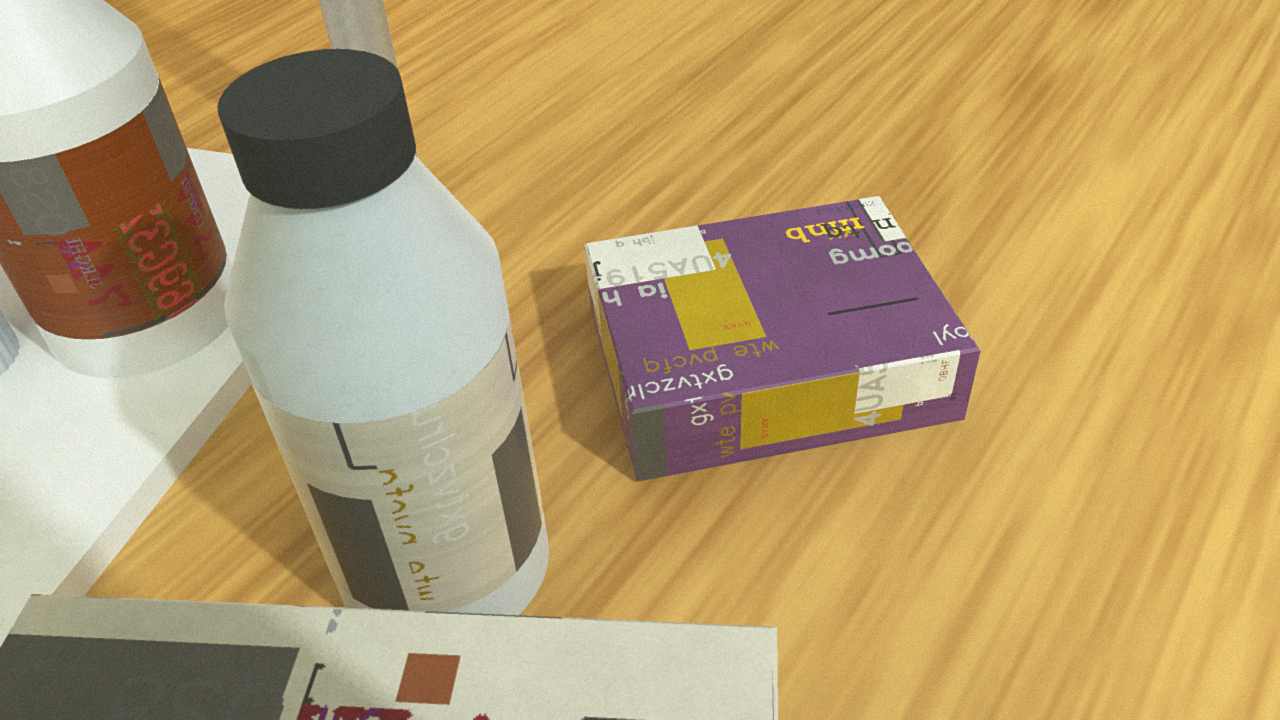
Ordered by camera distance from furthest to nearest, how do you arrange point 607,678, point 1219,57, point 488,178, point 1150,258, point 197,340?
point 1219,57 > point 488,178 > point 1150,258 > point 197,340 > point 607,678

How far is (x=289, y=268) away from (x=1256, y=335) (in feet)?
0.888

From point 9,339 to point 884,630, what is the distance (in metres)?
0.258

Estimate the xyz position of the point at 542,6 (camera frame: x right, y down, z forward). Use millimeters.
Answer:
(-45, -162, 490)

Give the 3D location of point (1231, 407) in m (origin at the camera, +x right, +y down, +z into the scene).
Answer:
(0.160, 0.013, 0.289)

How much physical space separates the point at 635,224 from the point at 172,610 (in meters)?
0.222

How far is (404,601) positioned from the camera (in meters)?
0.232

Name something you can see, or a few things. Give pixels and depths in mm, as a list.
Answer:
- box (774, 336): 279 mm

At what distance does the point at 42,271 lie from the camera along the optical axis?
27.9 cm

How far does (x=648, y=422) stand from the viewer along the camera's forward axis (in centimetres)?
26.5

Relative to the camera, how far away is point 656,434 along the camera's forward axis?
10.57 inches

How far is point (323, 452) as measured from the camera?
201 millimetres

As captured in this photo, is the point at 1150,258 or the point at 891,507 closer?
the point at 891,507

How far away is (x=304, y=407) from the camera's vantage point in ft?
0.633

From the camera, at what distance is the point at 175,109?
436 mm

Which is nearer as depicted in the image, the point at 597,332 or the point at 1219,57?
the point at 597,332

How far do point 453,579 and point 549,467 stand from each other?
61mm

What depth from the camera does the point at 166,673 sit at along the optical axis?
6.46 inches
